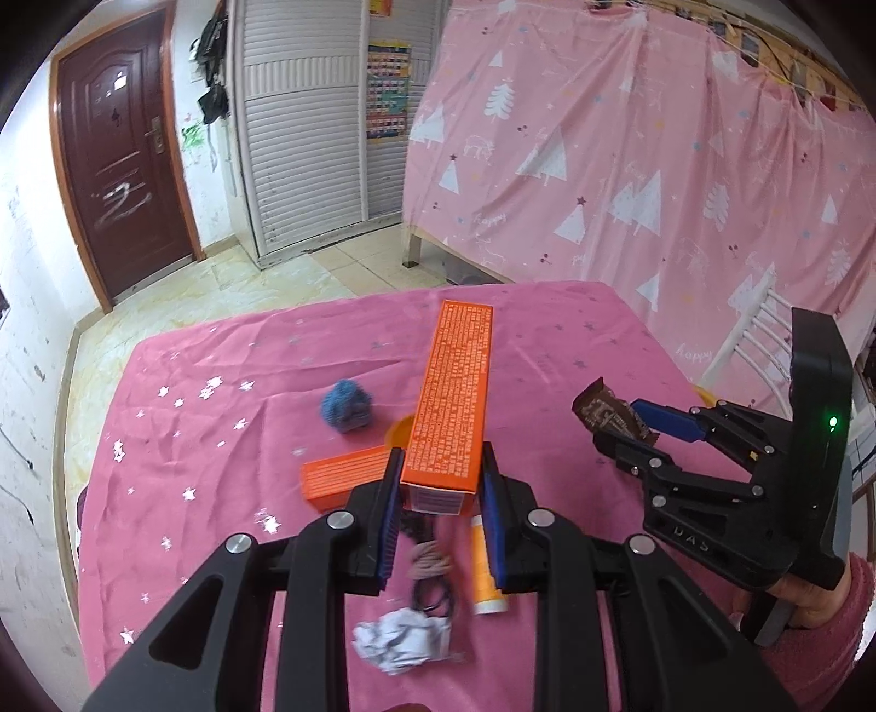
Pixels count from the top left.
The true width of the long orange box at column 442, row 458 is 0.023 metres.
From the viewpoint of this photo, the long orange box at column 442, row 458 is 0.104 metres away.
